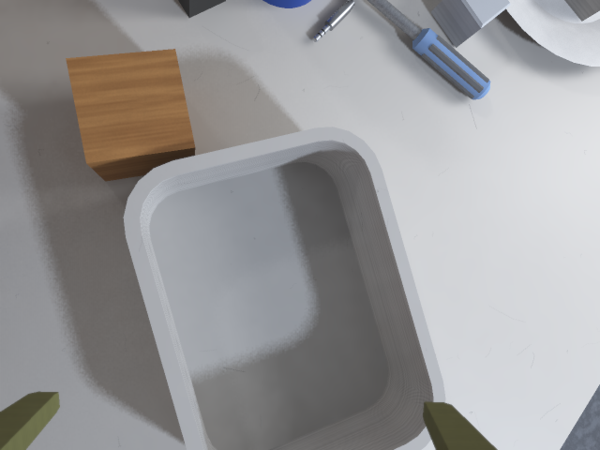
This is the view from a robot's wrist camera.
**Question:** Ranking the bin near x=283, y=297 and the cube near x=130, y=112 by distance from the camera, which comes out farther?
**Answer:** bin

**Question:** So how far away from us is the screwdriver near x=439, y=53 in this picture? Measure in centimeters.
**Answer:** 28.5

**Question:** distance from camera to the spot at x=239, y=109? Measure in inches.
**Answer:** 10.5

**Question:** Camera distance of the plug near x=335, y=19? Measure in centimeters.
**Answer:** 27.8

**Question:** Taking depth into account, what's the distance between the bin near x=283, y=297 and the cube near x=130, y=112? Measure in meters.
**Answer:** 0.129

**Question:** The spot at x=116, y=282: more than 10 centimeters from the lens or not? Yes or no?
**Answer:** Yes.

